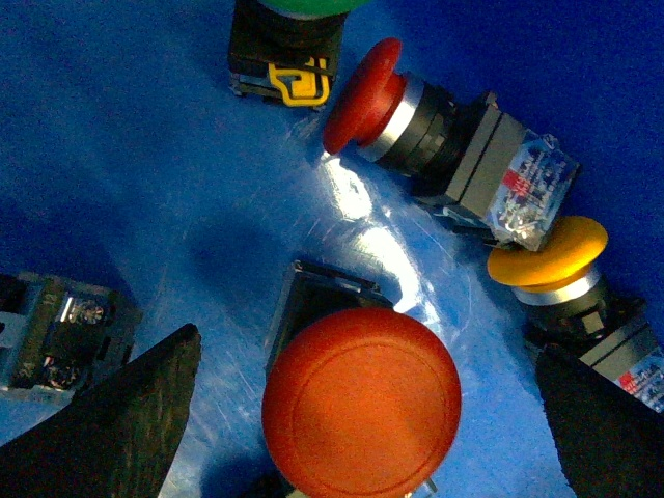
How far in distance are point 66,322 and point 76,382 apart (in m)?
0.015

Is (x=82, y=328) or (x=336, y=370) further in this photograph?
(x=82, y=328)

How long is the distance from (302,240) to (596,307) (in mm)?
97

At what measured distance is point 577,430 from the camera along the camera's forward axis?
0.088 meters

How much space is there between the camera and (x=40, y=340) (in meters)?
0.097

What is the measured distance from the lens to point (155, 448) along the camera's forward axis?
0.268ft

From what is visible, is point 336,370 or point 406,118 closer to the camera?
point 336,370

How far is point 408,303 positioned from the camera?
0.153m

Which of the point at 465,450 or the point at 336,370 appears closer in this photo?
the point at 336,370

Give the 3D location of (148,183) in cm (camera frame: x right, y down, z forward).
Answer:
(-5.8, -2.3, 13.1)

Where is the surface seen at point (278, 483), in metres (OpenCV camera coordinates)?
(-0.018, 0.077, 0.139)

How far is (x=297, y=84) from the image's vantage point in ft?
0.344

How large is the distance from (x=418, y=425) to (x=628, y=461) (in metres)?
0.039

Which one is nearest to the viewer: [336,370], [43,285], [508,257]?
[336,370]

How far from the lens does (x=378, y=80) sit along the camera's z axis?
0.107 metres

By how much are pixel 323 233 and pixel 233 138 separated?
43mm

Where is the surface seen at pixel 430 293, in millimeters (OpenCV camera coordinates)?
(37, 14, 153)

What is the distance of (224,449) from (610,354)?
0.133 metres

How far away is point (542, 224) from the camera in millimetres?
128

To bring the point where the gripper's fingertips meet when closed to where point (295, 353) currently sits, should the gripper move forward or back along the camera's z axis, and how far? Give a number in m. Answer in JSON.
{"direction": "back", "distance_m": 0.029}

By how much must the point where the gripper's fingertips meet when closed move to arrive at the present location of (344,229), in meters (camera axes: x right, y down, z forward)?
(-0.004, -0.030, 0.042)

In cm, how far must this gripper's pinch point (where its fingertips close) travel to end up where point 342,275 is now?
3.2

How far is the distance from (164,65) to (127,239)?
0.183ft

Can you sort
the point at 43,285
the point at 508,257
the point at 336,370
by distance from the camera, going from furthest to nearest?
the point at 508,257 → the point at 43,285 → the point at 336,370

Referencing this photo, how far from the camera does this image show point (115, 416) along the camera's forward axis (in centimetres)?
6.9

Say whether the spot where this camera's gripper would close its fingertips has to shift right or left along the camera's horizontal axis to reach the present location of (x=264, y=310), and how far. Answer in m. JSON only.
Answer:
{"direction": "left", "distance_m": 0.032}

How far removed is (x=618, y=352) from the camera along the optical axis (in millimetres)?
134
